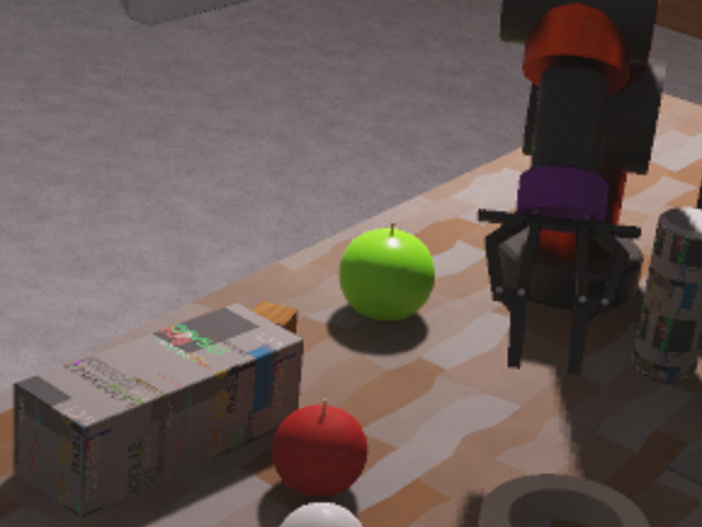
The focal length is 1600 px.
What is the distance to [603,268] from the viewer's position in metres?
1.355

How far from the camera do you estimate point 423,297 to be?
1285 mm

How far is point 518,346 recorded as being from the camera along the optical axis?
1.068m

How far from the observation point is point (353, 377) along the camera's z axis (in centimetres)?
122.1

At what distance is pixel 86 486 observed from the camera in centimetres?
102.5

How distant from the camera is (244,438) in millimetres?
1120

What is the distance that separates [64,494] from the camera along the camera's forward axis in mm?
1038

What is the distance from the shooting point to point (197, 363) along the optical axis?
42.73 inches

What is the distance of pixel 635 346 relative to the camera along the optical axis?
1.264m
